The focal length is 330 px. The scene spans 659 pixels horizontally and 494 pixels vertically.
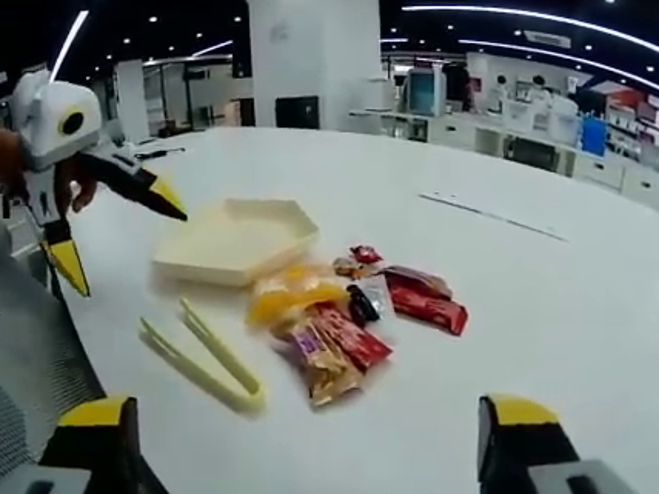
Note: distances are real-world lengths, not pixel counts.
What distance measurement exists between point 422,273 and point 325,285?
10.2 centimetres

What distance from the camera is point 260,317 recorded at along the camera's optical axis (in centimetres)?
27.7

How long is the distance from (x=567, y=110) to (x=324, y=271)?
97.74 inches

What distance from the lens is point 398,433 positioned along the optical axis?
187 mm

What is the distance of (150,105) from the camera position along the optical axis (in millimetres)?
5311

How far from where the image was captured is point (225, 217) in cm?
48.2

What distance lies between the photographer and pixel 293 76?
2943mm

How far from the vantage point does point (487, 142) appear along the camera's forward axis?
7.927 ft

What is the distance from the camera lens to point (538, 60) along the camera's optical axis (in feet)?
15.364

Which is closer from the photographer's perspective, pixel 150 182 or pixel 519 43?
pixel 150 182

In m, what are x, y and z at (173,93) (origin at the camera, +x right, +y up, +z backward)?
(-3.050, 3.112, -5.409)

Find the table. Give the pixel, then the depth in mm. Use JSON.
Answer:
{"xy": [564, 256], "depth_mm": 395}

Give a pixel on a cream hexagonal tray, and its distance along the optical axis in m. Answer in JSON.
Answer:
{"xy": [236, 236], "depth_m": 0.438}

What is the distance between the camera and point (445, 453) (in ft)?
0.555

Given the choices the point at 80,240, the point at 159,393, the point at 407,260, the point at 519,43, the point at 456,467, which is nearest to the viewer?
the point at 456,467

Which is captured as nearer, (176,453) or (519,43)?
(176,453)

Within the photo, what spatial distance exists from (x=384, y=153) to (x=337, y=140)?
26.5 cm

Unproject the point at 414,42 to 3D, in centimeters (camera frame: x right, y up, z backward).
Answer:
(174.2, 406.1, -536.5)

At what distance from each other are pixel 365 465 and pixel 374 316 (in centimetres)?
13.3
